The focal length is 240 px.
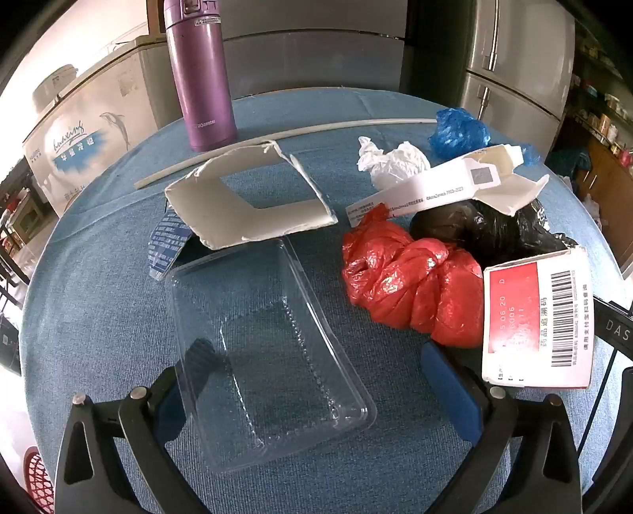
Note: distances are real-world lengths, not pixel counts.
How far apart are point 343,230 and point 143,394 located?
16.4cm

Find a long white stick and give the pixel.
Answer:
(277, 136)

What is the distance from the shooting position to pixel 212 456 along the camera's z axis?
9.0 centimetres

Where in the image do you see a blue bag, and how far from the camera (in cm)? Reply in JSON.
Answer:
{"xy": [459, 132], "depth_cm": 22.9}

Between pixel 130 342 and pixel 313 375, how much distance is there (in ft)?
0.41

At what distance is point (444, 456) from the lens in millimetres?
88

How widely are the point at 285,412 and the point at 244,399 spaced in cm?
2.3

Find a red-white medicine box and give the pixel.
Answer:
[538, 320]

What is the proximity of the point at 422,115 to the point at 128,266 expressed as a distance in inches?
22.01

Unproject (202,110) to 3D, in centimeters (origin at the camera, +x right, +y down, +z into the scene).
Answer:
(-13.6, -19.2, 22.0)

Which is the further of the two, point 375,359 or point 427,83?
point 427,83

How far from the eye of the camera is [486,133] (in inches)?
8.19

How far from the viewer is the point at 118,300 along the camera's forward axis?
14.3 centimetres

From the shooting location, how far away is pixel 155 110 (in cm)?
57.3

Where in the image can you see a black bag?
(483, 229)

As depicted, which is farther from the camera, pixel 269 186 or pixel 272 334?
pixel 269 186

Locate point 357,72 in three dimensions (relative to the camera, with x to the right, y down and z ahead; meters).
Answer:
(0.117, -0.555, 0.505)

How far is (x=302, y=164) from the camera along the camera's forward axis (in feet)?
0.81

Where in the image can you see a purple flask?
[202,75]

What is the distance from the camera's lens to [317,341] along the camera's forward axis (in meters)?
0.13

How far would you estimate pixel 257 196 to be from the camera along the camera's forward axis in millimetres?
210

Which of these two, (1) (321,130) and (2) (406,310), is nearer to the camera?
(2) (406,310)

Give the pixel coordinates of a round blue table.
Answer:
[103, 300]
